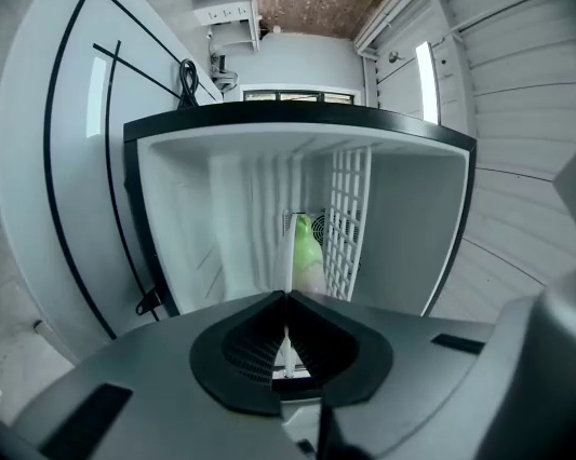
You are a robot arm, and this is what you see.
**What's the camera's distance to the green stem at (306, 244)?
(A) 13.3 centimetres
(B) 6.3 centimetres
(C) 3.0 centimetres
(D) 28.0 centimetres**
A

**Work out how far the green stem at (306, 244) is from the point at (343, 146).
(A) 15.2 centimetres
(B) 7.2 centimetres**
A

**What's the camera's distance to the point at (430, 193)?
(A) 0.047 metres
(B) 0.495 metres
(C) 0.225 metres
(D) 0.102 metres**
C

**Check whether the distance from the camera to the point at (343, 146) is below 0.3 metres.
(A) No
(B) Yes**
B

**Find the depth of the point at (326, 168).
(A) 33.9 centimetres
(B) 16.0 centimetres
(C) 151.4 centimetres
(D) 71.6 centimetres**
A

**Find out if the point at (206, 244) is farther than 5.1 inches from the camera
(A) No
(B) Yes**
B

